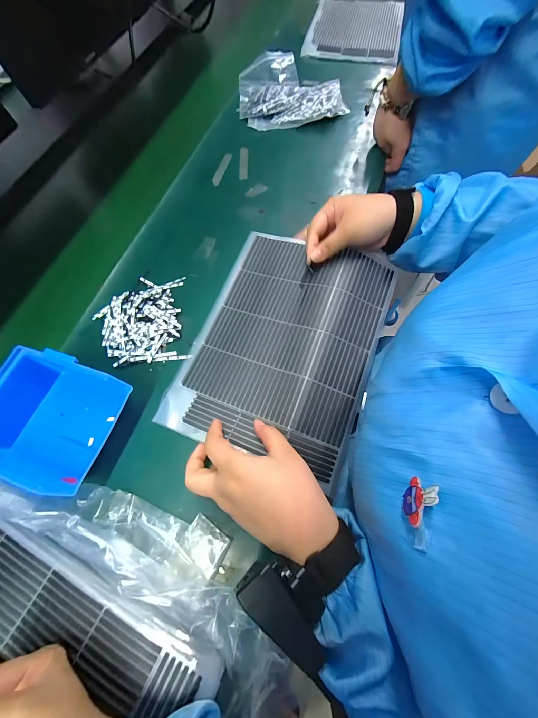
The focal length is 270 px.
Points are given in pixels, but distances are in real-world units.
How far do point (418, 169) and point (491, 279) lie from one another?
18.44 inches

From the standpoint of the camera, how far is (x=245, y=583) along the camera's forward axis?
0.631 feet

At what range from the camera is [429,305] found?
256mm

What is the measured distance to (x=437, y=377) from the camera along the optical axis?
0.648 ft

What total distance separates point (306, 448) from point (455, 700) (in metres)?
0.197

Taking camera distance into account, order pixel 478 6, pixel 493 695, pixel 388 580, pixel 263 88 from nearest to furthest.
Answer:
1. pixel 493 695
2. pixel 388 580
3. pixel 478 6
4. pixel 263 88

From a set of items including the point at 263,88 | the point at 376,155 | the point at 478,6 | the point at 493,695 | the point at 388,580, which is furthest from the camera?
the point at 263,88

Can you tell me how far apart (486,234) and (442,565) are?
37.3cm

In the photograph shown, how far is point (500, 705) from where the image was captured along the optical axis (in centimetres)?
10.3

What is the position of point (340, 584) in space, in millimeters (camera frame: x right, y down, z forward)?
(55, 171, 198)

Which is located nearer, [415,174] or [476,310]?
[476,310]

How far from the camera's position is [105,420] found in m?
0.342

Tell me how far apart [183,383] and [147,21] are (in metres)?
0.943

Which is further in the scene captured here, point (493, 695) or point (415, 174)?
point (415, 174)

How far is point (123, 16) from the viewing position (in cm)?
66.3

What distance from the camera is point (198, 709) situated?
0.649 feet

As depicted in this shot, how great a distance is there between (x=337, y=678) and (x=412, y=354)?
238 mm

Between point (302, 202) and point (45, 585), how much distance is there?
59.0cm

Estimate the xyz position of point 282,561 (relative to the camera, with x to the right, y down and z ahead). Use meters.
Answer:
(0.012, 0.163, 0.214)

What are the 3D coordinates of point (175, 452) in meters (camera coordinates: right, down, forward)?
(-0.110, 0.112, 0.325)

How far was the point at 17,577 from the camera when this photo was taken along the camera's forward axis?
26.0cm

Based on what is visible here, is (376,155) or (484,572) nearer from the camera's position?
(484,572)

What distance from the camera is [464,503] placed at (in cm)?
14.8
